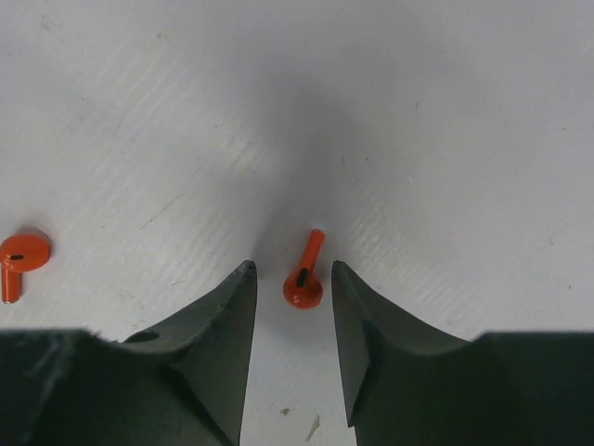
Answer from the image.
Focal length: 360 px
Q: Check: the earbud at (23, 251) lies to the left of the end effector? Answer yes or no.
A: yes
